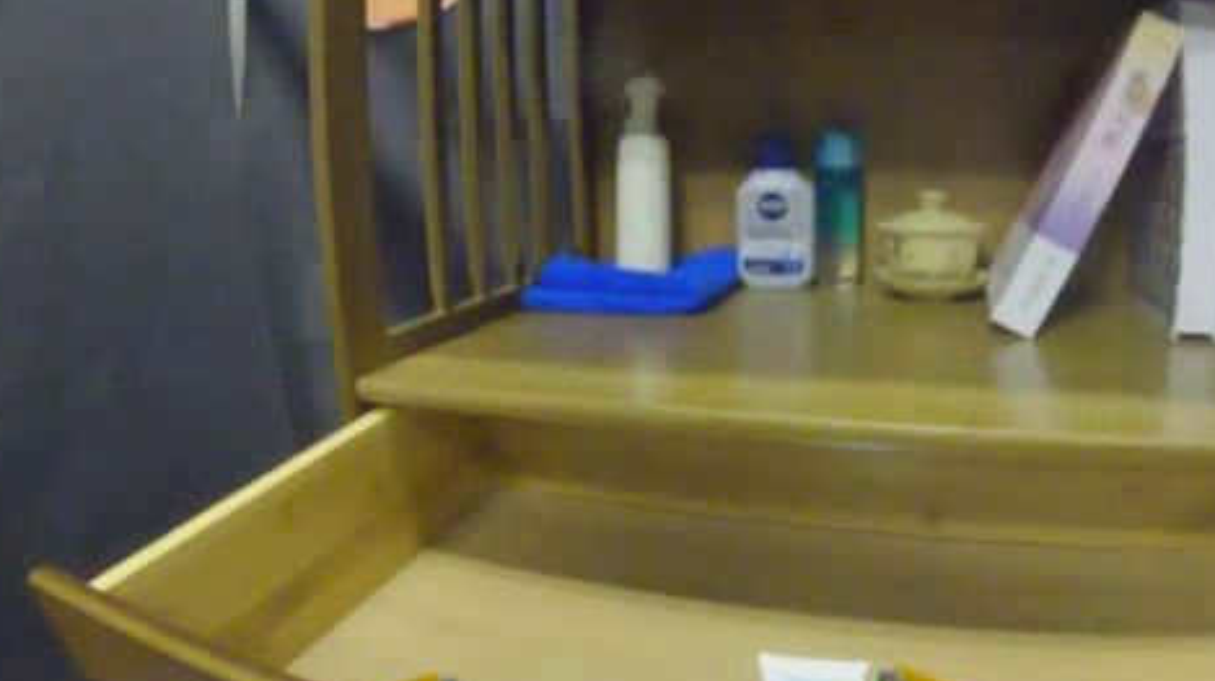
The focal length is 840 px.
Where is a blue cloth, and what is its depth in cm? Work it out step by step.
Location: (579, 286)
Edge pixels: (529, 287), (736, 279)
Size in the image = sqrt((736 - 529)^2 + (287 - 279)^2) = 207 px
Actual size ≈ 15.6 cm
Depth = focal length * actual size / size in the image = 840 * 15.6 / 207 = 63.3 cm
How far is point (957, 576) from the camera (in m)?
0.425
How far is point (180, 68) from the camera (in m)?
1.030
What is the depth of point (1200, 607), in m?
0.356
